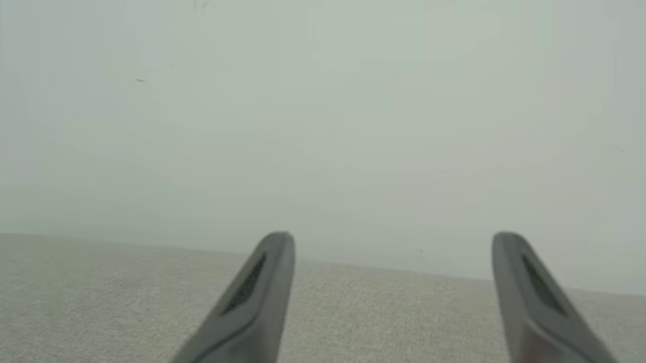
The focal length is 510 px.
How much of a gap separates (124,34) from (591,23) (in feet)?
1.857

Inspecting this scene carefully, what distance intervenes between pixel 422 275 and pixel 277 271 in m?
0.406

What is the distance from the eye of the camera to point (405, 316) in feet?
1.279

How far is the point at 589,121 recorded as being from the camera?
0.518 meters

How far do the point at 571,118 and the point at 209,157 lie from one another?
460 mm

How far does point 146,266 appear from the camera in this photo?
51.9cm

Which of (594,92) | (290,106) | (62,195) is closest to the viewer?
(594,92)

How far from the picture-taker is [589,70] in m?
0.504

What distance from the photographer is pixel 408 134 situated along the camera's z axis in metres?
0.596

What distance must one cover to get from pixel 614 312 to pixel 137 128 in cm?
63.1

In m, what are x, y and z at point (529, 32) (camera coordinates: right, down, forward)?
(0.217, -0.159, 0.516)

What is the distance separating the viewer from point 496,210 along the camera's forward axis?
583mm

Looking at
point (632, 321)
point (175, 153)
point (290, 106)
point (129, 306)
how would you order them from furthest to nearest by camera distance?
point (175, 153) > point (290, 106) > point (129, 306) > point (632, 321)

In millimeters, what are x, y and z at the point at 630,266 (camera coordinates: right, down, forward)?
(360, 98, 542)

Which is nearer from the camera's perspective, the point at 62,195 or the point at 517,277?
the point at 517,277

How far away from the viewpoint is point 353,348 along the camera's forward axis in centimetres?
35.2

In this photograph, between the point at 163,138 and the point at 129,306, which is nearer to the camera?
the point at 129,306

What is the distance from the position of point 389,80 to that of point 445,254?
229 mm

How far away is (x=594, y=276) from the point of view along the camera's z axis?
0.560 meters

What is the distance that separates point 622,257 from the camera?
542 mm

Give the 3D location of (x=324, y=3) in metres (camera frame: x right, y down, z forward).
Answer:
(0.003, -0.202, 0.587)

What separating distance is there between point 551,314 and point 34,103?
850 mm
